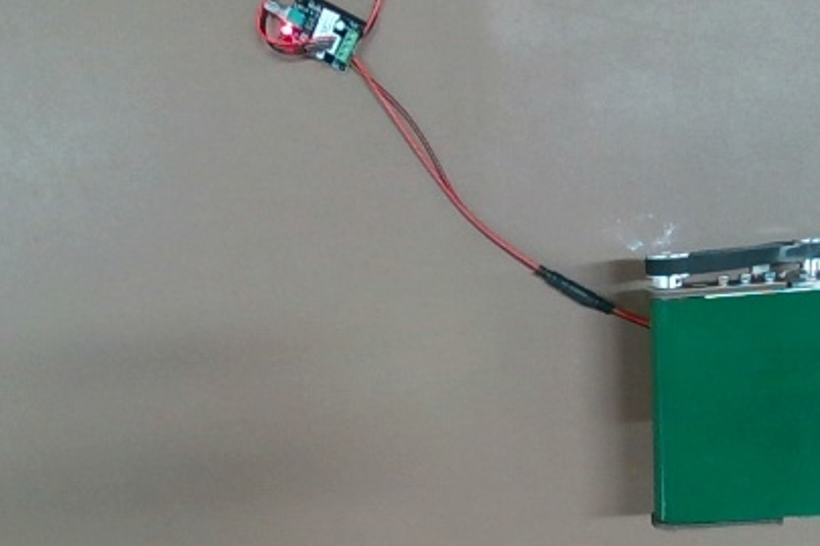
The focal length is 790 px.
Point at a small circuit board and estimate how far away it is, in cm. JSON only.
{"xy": [331, 31], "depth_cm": 51.4}
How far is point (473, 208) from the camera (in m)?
0.544
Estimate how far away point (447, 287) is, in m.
0.556
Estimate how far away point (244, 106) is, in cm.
53.6
